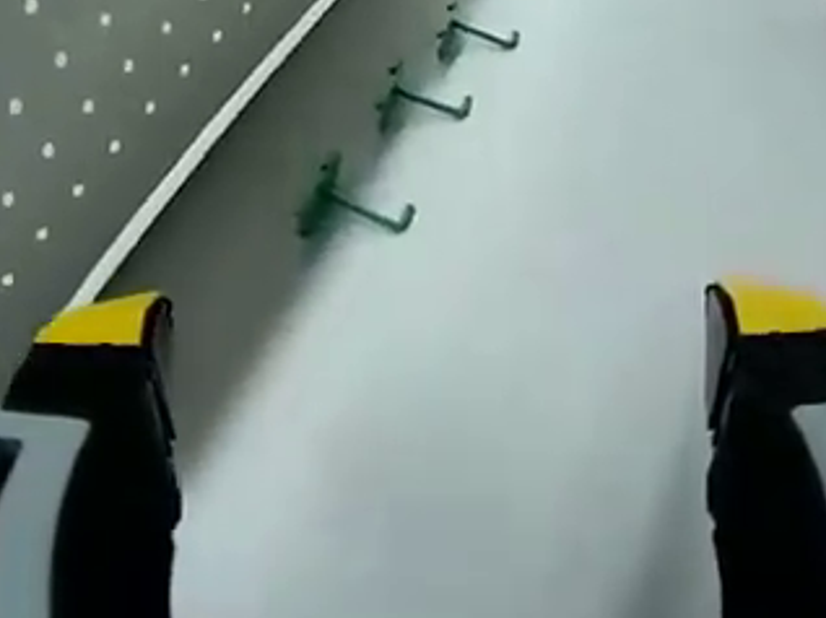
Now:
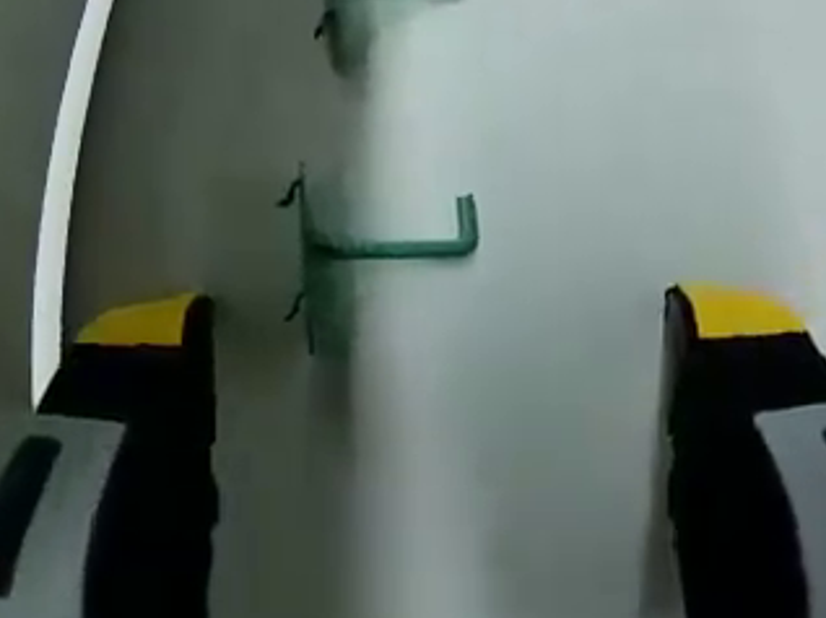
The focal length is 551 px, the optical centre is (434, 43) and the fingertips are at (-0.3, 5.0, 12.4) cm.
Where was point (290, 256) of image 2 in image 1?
[314, 194]
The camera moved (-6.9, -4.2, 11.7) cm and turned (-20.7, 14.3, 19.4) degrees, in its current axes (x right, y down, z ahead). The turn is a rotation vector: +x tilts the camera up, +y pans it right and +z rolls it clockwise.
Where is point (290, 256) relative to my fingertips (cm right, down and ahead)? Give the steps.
In image 1: (314, 194)
Lens distortion: large, but it mostly cancels out here
With the camera's turn undone = (314, 194) rotated by (20.7, -14.3, -19.4) degrees = (196, 54)
Shift in y = 54 − 256 = -202 px
Pixels from centre = 54 − 43 = 11 px
Depth = (focal length × move down − pixels from centre × move ahead) / shift = (551 × (-4.2) − 11 × 11.7) / (-202) = (-2314.2 − 128.7) / (-202) = -2442.9 / (-202) = 12.1 cm
Right of the camera ≈ -3.4 cm
Down from the camera ≈ 5.1 cm
Offset = (right, down, depth) − fingertips = (-3.4, 5.1, 12.1) − (-0.3, 5.0, 12.4) = (-3.1, 0.1, -0.3) cm
Between the fingers? maybe
